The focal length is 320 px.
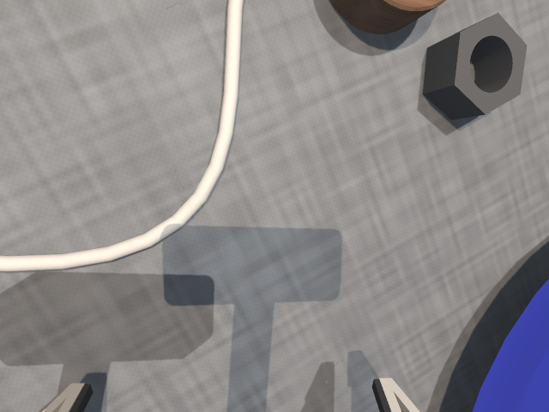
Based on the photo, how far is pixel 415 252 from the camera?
14.4 cm

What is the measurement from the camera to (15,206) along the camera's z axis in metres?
0.101

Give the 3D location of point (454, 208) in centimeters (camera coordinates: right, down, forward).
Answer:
(8.2, 0.1, 14.7)

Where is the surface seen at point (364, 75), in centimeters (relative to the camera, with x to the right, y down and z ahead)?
(3.6, -5.2, 12.7)

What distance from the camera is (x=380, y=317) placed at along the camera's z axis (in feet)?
0.471

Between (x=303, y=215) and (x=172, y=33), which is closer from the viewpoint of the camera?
(x=172, y=33)

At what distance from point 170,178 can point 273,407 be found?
0.339 feet

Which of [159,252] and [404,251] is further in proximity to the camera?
[404,251]

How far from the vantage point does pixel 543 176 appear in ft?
0.520

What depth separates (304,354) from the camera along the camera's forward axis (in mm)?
136

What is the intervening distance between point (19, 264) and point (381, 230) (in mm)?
131

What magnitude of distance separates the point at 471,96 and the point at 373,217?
5.8cm

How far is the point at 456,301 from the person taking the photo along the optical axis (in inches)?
6.07

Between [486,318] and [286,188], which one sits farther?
[486,318]

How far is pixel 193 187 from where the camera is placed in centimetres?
11.5

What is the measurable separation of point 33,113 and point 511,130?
7.55 inches

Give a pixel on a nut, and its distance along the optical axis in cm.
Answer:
[488,63], 13.3 cm

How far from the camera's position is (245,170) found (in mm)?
119
